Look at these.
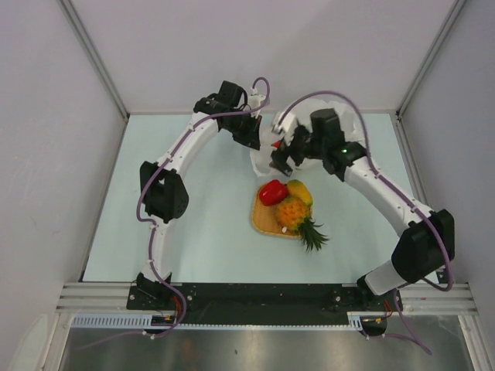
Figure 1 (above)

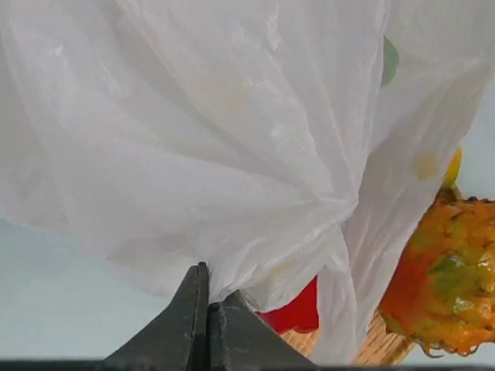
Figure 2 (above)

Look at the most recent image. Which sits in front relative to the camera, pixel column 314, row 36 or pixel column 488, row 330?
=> Pretty sure it's pixel column 314, row 36.
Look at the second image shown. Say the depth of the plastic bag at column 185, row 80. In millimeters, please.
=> 176mm.
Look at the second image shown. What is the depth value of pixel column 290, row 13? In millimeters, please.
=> 187mm from the camera.
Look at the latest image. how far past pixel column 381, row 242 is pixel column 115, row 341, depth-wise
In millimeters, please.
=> 85mm farther.
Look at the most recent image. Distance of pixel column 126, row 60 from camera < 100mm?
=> nope
